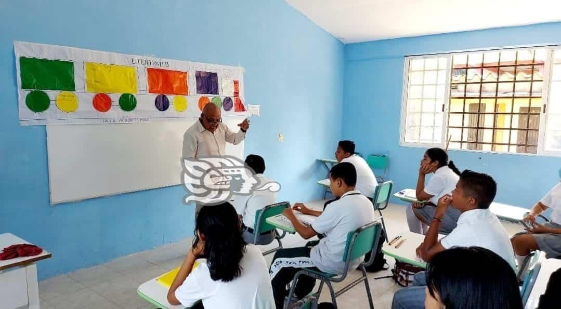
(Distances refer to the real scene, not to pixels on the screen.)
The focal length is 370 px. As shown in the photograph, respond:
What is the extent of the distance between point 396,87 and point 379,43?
0.77 m

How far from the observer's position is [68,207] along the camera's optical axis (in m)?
3.16

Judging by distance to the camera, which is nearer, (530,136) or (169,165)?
(169,165)

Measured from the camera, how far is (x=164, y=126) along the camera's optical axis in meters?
3.79

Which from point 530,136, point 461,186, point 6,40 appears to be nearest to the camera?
point 461,186

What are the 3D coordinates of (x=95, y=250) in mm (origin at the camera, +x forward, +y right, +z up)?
(3369, -1675, -873)

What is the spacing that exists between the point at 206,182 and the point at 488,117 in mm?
5269

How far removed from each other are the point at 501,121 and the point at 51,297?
22.8 feet

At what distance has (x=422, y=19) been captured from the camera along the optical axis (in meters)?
4.96

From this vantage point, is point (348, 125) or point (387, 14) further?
point (348, 125)

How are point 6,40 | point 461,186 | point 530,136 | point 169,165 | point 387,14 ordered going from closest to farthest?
point 461,186, point 6,40, point 169,165, point 387,14, point 530,136

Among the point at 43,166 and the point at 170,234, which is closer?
the point at 43,166

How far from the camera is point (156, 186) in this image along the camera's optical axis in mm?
3799

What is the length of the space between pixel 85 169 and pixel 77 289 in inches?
38.7

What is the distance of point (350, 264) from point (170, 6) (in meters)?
3.01

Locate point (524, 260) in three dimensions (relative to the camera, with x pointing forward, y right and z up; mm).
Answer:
(2057, 1351, -591)

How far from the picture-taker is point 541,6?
4258mm

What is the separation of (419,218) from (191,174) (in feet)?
7.78

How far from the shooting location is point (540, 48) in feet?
15.9

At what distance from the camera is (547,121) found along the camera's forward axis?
16.2 feet

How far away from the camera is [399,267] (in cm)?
310

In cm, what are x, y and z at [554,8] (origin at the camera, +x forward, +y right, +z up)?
(428, 316, 168)

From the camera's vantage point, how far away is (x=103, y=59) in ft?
10.6
